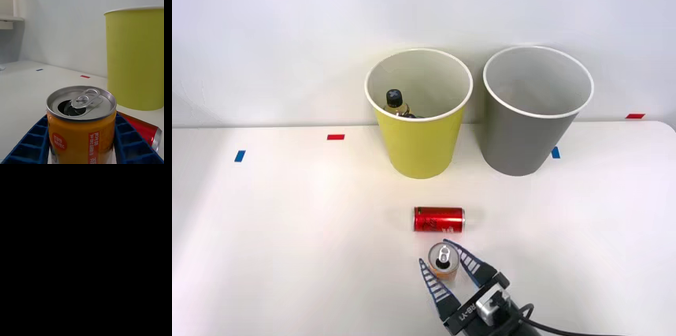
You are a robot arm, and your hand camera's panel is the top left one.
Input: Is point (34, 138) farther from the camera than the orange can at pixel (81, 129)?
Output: yep
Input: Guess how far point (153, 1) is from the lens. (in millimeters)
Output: 373 millimeters
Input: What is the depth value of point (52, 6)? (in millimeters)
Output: 603 millimeters
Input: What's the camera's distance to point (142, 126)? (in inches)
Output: 7.7 inches
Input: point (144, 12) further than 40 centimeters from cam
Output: nope
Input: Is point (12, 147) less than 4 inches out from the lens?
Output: nope
